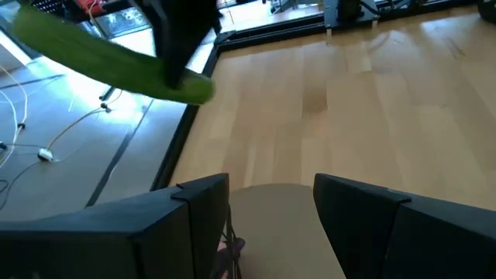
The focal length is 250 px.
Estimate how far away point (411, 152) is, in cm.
37.1
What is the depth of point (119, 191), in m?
1.725
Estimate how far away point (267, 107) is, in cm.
53.0
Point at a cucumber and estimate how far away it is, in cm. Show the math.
Location: (126, 69)
Edges: (103, 82), (118, 45)
Apparent size = sqrt((118 - 103)^2 + (82 - 45)^2) = 40 px
Real size ≈ 3.7 cm
Distance from the camera = focal length * real size / apparent size = 250 * 3.7 / 40 = 23.1 cm
